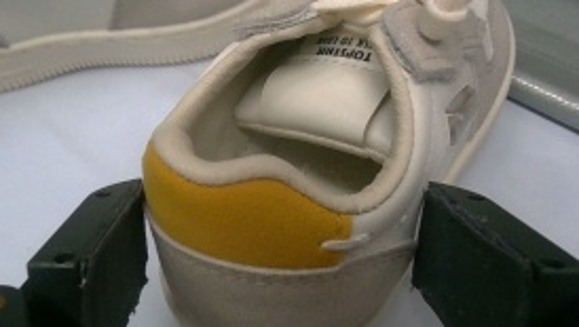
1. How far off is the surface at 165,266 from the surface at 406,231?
4.8 centimeters or so.
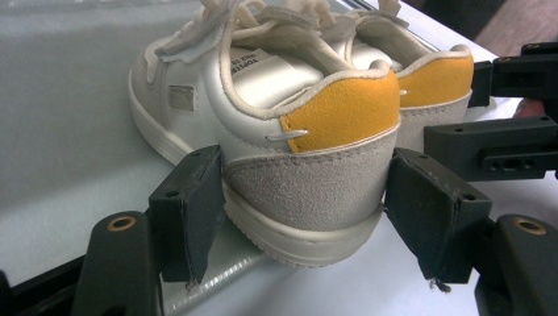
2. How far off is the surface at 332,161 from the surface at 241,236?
6.1 centimeters or so.
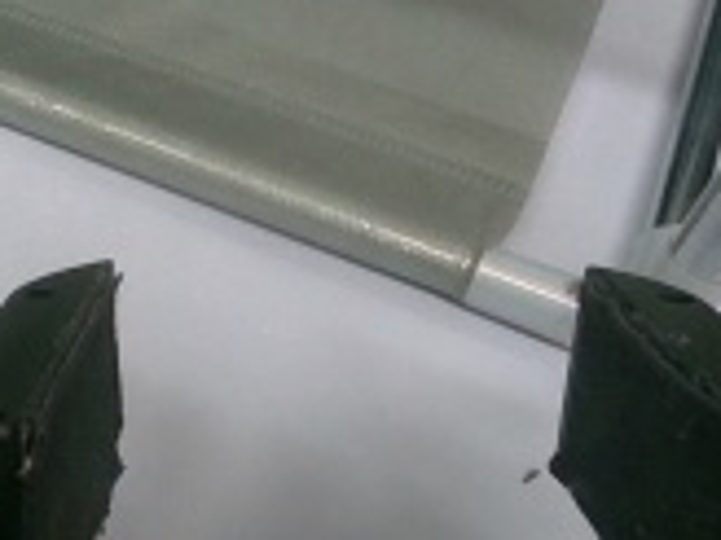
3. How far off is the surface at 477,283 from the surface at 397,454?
3.3 centimeters or so.
